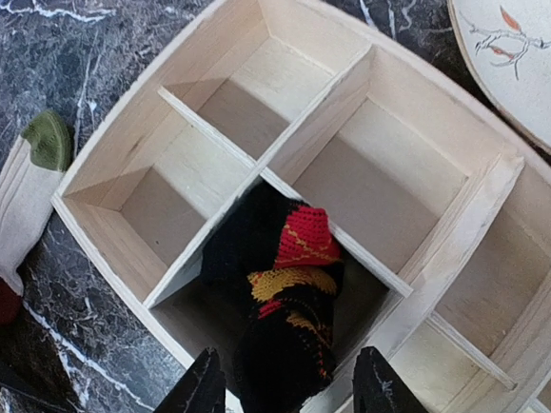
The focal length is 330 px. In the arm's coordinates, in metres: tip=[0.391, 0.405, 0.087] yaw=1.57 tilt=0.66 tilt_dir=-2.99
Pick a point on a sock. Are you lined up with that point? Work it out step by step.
Sock: at (39, 160)
Where the gripper would land if it went straight down: (293, 367)
Offset right in the image: about -0.196 m
Offset up in the image: about 0.112 m
Image right, in the arm's axes = (cos(yaw), sin(yaw)) = (cos(1.57), sin(1.57)) = (0.001, 1.000)
Image up, in the arm's axes = (-sin(yaw), cos(yaw)) = (-1.000, 0.001)
Move = offset right * image right + offset up * image up = -0.196 * (0.001, 1.000) + 0.112 * (-1.000, 0.001) = (-0.112, -0.196) m
Goal = tip + move = (0.391, 0.405) + (-0.112, -0.196) = (0.279, 0.209) m
Distance to move = sqrt((-0.112)^2 + (-0.196)^2) = 0.226 m
Lined up (within 0.02 m)? 0.226 >= 0.02, so no
